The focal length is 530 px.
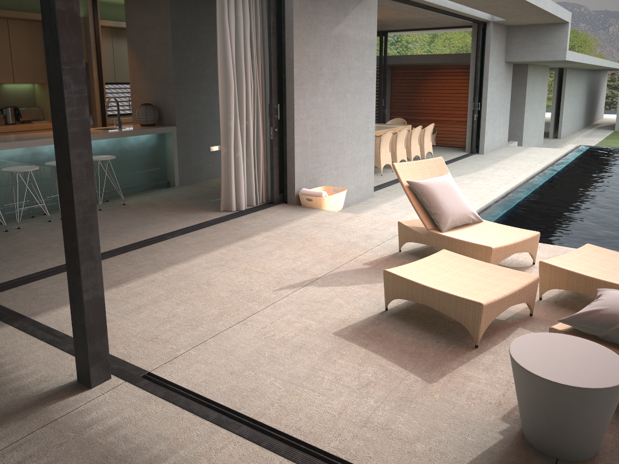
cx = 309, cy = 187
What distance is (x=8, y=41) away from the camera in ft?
26.2

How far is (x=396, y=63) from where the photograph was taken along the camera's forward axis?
16089 mm

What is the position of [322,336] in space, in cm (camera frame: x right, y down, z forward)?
(8, 94, 337)

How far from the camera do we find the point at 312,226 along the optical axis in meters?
5.90

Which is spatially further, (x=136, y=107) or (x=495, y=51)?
(x=495, y=51)

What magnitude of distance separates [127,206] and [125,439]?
4739 millimetres

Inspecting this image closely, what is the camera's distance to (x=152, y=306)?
383cm

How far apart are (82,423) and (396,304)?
2.17m

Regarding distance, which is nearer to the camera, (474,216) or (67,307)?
(67,307)

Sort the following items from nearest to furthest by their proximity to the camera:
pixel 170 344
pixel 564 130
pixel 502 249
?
pixel 170 344
pixel 502 249
pixel 564 130

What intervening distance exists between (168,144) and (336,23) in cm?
300

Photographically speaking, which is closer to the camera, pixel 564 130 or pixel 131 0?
pixel 131 0

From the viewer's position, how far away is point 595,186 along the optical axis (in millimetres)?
9572

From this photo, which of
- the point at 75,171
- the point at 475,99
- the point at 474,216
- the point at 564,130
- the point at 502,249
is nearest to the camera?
the point at 75,171

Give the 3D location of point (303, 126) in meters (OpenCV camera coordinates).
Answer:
(-0.08, -0.78, 6.85)

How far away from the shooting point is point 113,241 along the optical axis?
5304 mm

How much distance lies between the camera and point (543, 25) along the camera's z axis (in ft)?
44.9

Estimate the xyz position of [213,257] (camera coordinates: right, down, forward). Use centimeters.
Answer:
(-88, 64, 488)

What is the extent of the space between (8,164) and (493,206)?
654cm

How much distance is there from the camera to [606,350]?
2389mm

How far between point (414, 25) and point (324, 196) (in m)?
8.69

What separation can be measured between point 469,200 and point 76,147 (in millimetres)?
6980

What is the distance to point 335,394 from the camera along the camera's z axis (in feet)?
8.98
